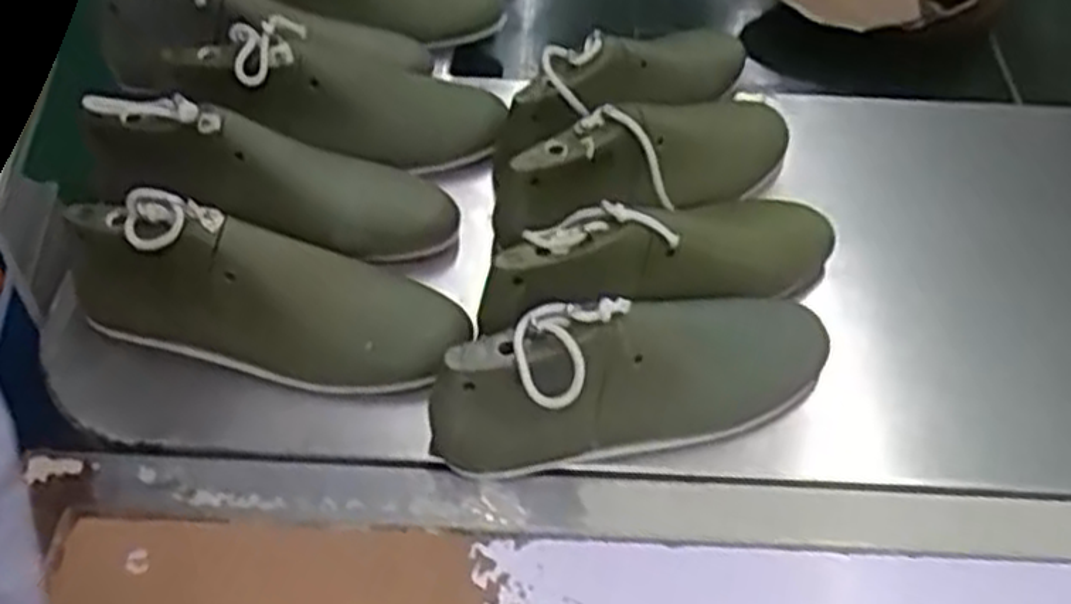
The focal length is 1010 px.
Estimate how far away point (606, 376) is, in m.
0.590
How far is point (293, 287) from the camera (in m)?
0.623
